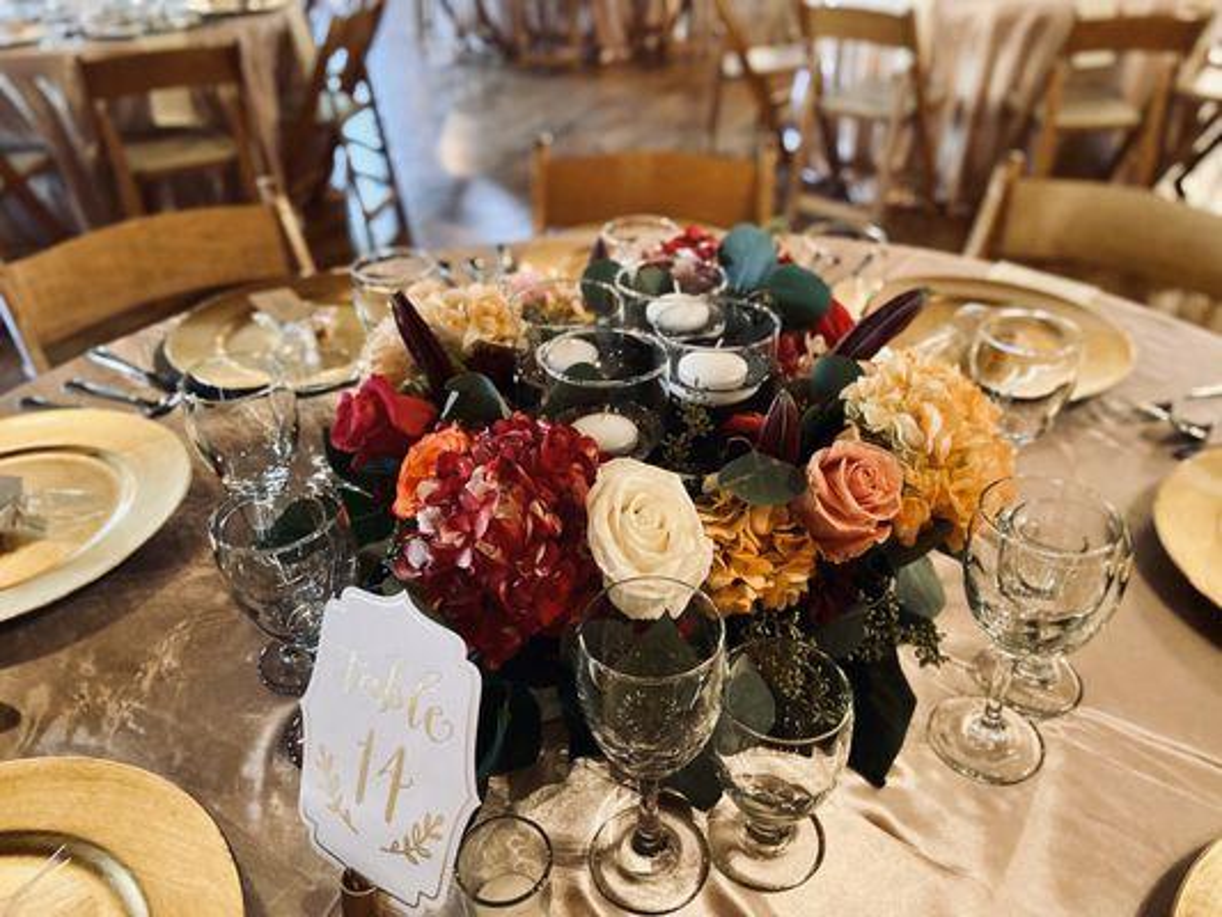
(1) Figure out whether the floral centerpiece or the gold charger plate @ [991, 292] is nearer the camera.
Solution: The floral centerpiece.
(2) Figure out whether the white floating candle @ [714, 370] or the white sign card is nearer the camera.
Solution: The white sign card.
(3) What's the actual width across the glass votive holder @ [606, 388]?
Solution: Close to 0.083 m.
